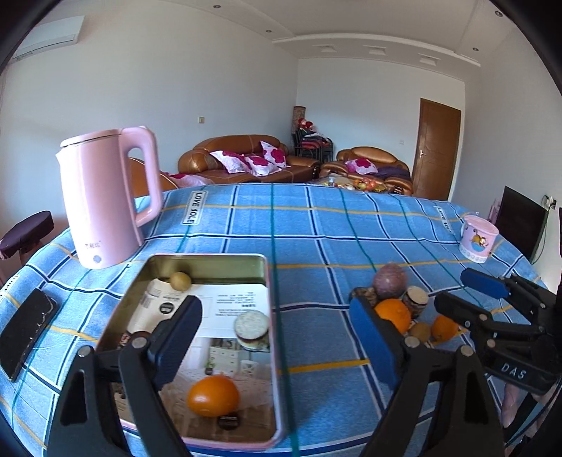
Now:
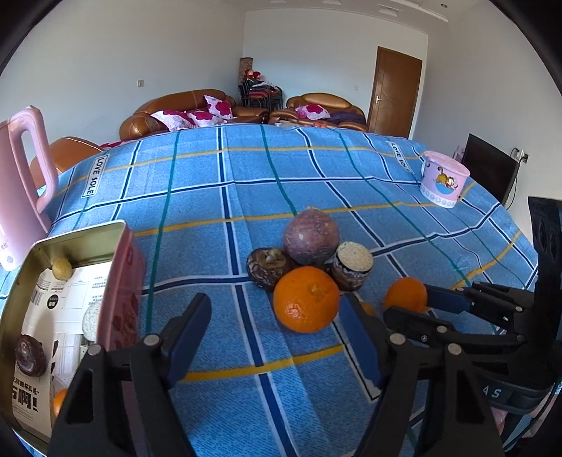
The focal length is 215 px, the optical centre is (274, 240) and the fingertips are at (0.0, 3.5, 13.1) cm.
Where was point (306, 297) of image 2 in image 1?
[395, 315]
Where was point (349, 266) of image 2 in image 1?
[415, 300]
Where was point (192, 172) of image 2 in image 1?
[290, 223]
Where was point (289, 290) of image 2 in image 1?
[385, 311]
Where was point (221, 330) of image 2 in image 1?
[336, 337]
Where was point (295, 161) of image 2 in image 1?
[367, 223]
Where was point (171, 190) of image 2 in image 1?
[274, 235]
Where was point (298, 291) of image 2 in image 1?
[390, 311]
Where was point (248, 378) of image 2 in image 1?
[356, 367]
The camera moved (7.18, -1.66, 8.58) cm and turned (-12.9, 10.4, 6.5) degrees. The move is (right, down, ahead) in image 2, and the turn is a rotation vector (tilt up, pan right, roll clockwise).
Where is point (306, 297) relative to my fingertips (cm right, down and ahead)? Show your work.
Same point in image 1: (395, 315)
Lens distortion: too large to triangulate
Depth by eye ≈ 12.9 cm
Right of the camera = (x - centre x) · depth / focal length = (306 - 274) · 12.9 / 215 = 1.9 cm
Down from the camera = (y - centre y) · depth / focal length = (297 - 240) · 12.9 / 215 = 3.4 cm
From the fingertips = (right, down, depth) - fingertips = (1.9, 3.4, 12.9) - (0.0, 3.5, 13.1) = (1.9, -0.1, -0.2) cm
Between the fingers? maybe
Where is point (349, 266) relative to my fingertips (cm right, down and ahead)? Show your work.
Same point in image 1: (415, 300)
Lens distortion: too large to triangulate
Depth by eye ≈ 15.6 cm
Right of the camera ≈ 5.7 cm
Down from the camera ≈ 2.0 cm
From the fingertips = (right, down, depth) - fingertips = (5.7, 2.0, 15.6) - (0.0, 3.5, 13.1) = (5.7, -1.5, 2.5) cm
Between the fingers? no
